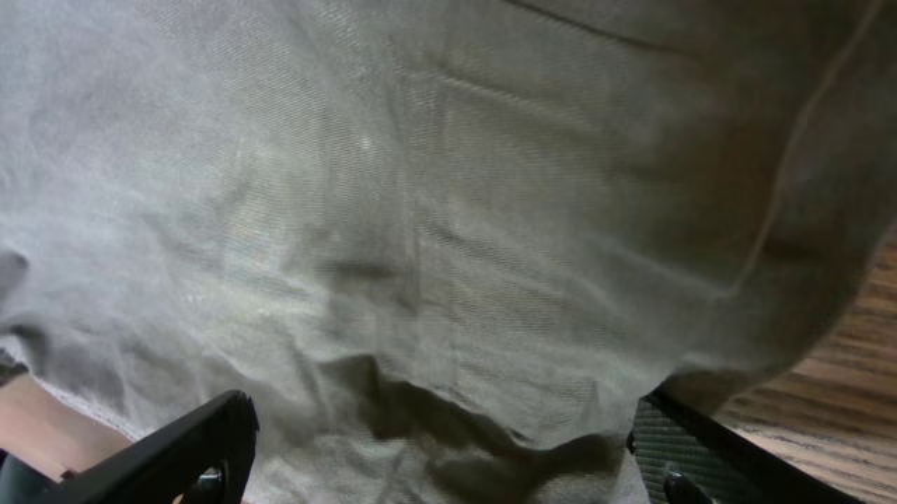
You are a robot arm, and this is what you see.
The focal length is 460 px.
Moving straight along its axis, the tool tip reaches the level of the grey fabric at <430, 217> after 1.8 cm.
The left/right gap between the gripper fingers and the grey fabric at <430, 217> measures 0.3 cm to the left.
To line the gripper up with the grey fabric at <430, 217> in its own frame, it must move 3.8 cm up.
